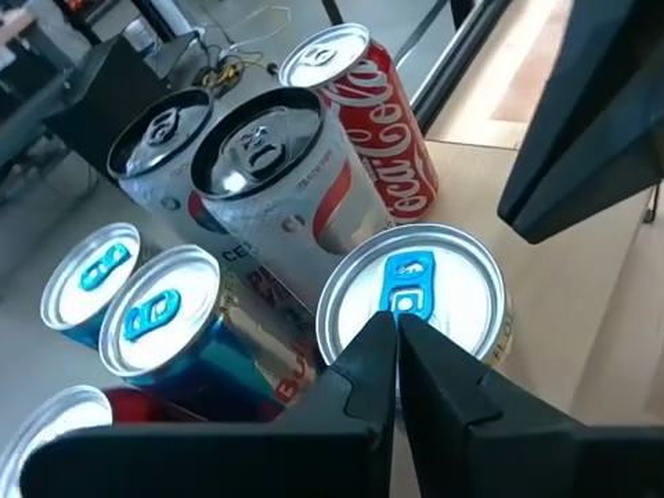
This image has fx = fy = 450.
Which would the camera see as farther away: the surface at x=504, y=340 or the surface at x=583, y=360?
surface at x=583, y=360
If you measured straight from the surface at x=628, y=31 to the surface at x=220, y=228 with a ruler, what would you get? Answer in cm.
16.0
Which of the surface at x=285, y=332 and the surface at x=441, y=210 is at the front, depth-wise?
surface at x=285, y=332
